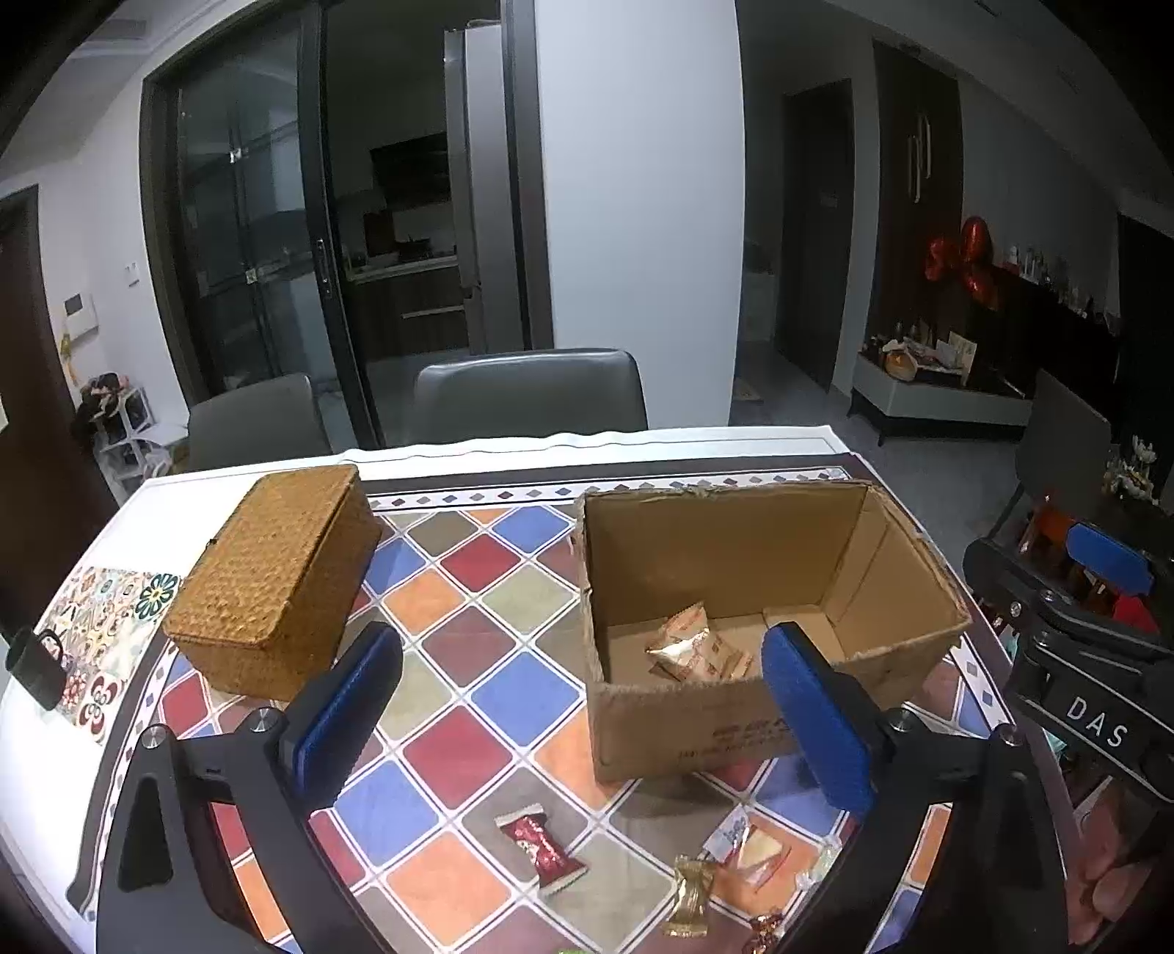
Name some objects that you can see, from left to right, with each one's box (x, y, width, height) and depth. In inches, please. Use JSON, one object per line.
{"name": "brown cardboard box", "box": [163, 465, 217, 236], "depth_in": 11.5}
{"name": "dark gray chair", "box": [189, 374, 143, 96], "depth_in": 28.9}
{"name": "dark gray chair", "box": [410, 349, 237, 94], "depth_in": 27.2}
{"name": "silver refrigerator", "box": [445, 22, 79, 332], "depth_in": 45.5}
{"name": "red wrapped candy", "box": [495, 804, 92, 92], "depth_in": 8.4}
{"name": "brown cardboard box", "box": [577, 481, 393, 301], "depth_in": 13.5}
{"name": "brown snack packet", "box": [646, 602, 106, 80], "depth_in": 12.6}

